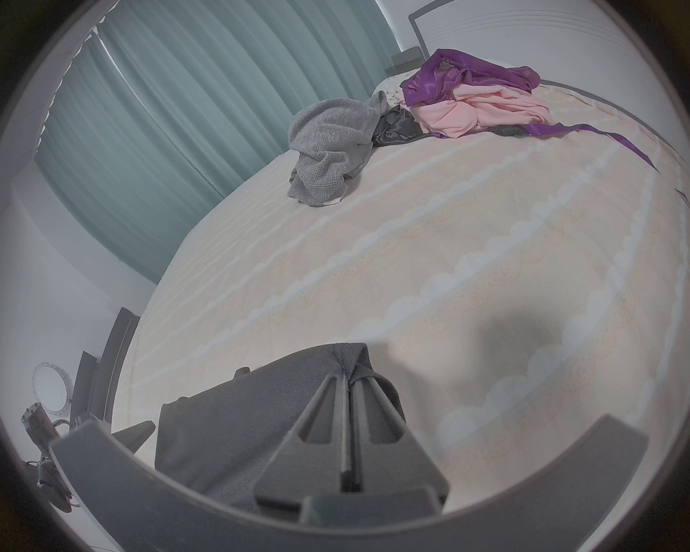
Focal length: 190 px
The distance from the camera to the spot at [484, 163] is 160mm.
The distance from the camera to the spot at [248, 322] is 187mm.
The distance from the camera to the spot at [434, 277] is 122mm.
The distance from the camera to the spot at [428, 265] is 129mm.
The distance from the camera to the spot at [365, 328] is 125mm.
